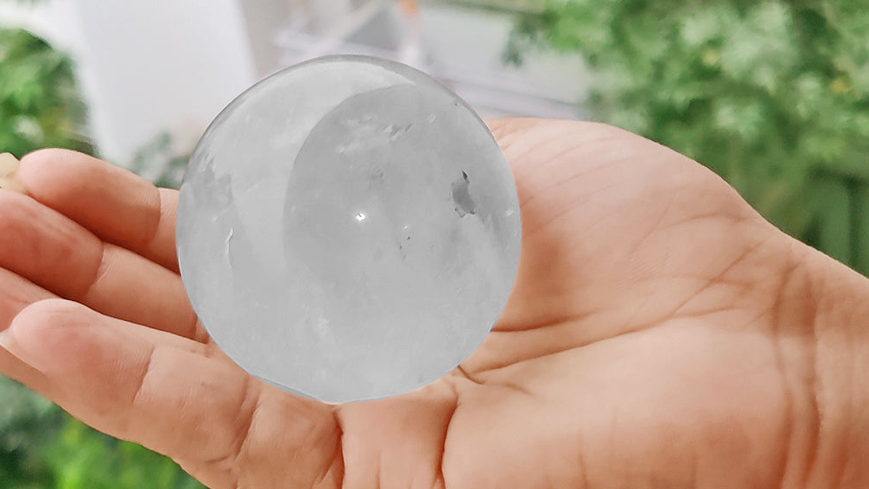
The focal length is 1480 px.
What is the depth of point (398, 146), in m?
0.270
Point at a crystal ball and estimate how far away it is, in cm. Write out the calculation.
Position in the image: (349, 231)
Edge pixels: (267, 77), (427, 381)
Span in the image = sqrt((427 - 267)^2 + (381 - 77)^2) = 344 px
Real span: about 6.3 cm
Distance from the camera = focal length * real span / span in the image = 1480 * 6.3 / 344 = 27.1 cm
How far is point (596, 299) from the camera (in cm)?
31.3
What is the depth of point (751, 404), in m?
0.292
